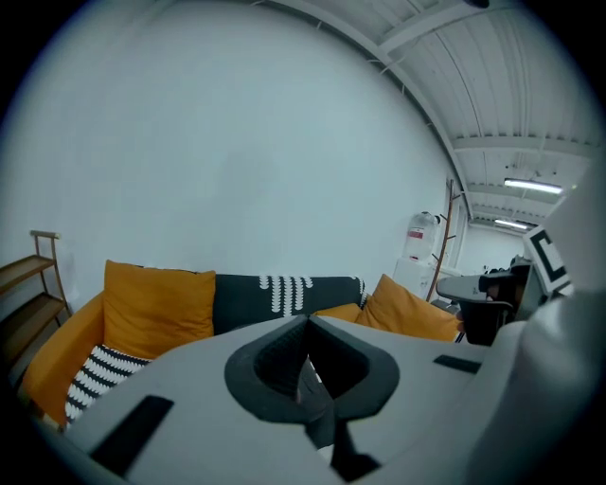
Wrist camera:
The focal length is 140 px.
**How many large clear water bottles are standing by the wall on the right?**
One

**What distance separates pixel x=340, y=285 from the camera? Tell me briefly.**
It's about 93.1 centimetres away.

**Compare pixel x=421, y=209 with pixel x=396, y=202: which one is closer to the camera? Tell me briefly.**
Pixel x=396, y=202, I think.

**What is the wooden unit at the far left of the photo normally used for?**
It is used for holding or displaying things on its shelves.

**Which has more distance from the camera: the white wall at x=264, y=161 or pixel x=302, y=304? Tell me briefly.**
Pixel x=302, y=304 is further away.

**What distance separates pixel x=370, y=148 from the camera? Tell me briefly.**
About 89.5 centimetres from the camera.

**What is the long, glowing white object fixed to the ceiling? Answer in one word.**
Light

